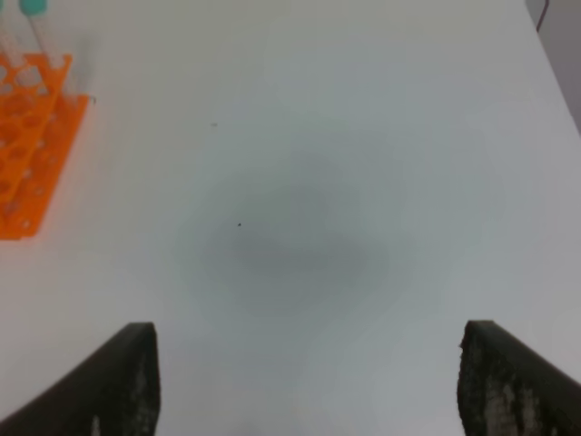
<question>is the rack @ (32, 136) left of the jaws
(yes/no)</question>
<answer>yes</answer>
<question>For this image, determine the depth of the rack @ (32, 136). Answer in millimeters. Tell me briefly.</question>
<answer>Close to 453 mm.</answer>
